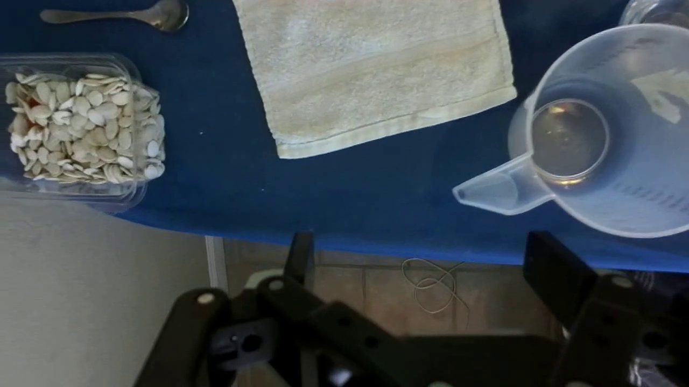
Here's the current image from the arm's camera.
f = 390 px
Operator: the camera and the spot at <576, 161> less than 20cm apart? Answer in JSON.
Robot: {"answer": false}
Operator: Please report the distance between the lens and the spot at <194, 212>. Report lengths in centimetres. Answer in JSON.
Robot: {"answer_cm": 43.6}
Operator: distance camera the spot at <343, 315>
Report lengths in centimetres. Answer in JSON.
Robot: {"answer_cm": 9.3}
Operator: So how far away from us is the spot at <585, 209> in this picture in centimetres? Answer in JSON.
Robot: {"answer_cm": 31.7}
